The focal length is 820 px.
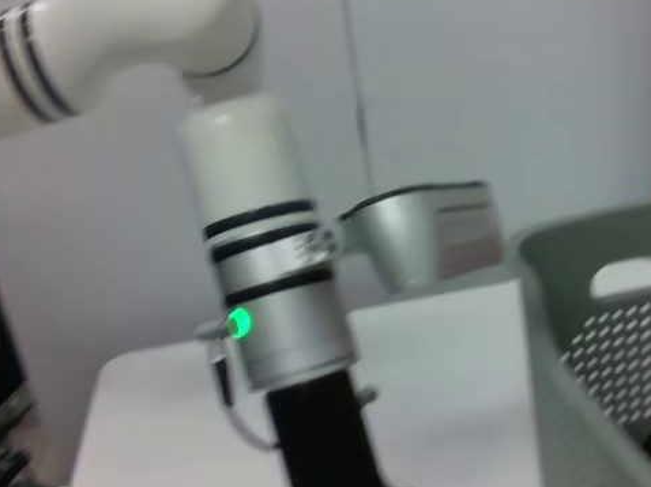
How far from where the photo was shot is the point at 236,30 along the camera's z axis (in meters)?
0.427

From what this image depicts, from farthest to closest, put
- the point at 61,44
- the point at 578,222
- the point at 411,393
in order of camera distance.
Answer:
the point at 411,393
the point at 578,222
the point at 61,44

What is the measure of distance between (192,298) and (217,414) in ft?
0.681

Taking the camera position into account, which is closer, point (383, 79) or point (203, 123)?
point (203, 123)

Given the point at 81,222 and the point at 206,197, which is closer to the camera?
the point at 206,197

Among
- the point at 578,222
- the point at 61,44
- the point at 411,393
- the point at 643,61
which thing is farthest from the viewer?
the point at 643,61

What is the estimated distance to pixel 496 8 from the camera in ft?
2.659

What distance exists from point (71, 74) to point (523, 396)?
43.8 centimetres

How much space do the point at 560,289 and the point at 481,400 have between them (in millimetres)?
187

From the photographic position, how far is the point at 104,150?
84.6 cm

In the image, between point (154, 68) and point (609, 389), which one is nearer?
point (609, 389)

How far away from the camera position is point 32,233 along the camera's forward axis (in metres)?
0.878

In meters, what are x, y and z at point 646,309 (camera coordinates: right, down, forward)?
(0.215, 0.044, 0.546)

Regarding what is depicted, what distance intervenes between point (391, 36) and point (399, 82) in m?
0.048

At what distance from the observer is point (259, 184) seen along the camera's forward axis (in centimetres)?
42.5

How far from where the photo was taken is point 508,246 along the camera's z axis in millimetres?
489

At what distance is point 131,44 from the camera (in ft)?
1.374

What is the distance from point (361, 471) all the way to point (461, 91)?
1.687ft

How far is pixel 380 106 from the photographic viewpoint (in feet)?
2.784

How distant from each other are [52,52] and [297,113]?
17.11 inches

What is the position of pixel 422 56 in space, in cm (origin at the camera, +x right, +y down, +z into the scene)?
(9.8, -18.9, 82.9)

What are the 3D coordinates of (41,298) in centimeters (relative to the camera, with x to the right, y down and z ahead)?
(-30.3, 5.9, 90.6)

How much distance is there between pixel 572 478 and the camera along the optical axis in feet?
1.430
